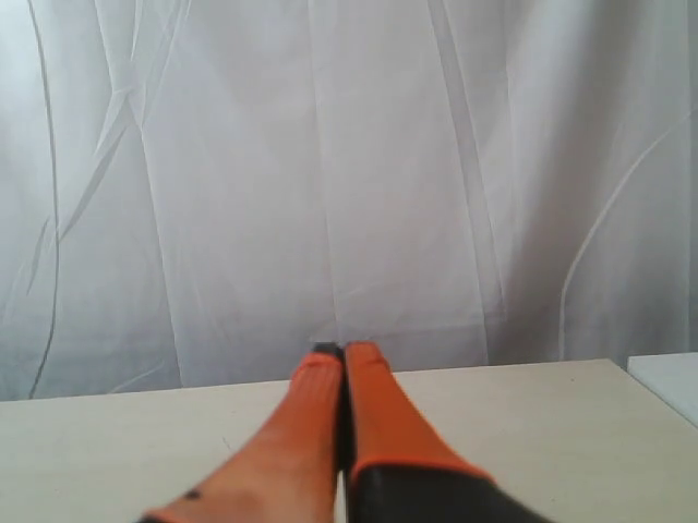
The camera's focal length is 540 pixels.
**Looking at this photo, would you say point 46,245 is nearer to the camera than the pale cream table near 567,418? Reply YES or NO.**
NO

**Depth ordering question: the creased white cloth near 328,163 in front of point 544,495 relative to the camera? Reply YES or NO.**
NO

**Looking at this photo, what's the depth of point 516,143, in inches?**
29.6

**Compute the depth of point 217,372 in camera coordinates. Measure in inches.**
32.8

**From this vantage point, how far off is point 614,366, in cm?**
68.8

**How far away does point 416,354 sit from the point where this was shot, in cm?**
81.7

